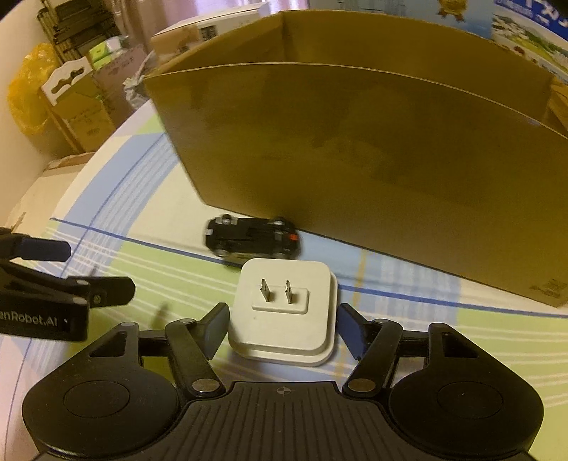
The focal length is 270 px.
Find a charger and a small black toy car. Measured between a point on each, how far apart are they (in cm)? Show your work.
Charger: at (284, 312), depth ≈ 12.7 cm
Small black toy car: at (252, 238), depth ≈ 18.0 cm
Difference in the image plane ≈ 4.3 cm
Depth difference = 18.0 - 12.7 = 5.3 cm
Straight-line distance = sqrt(difference in the image plane^2 + depth difference^2) = sqrt(4.3^2 + 5.3^2) = 6.8 cm
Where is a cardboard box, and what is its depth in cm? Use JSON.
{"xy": [373, 141], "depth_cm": 10.7}
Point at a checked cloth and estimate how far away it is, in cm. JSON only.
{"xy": [479, 324], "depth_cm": 13.9}
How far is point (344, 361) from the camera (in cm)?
14.3
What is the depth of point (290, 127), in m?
0.12
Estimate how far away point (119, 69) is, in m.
0.73
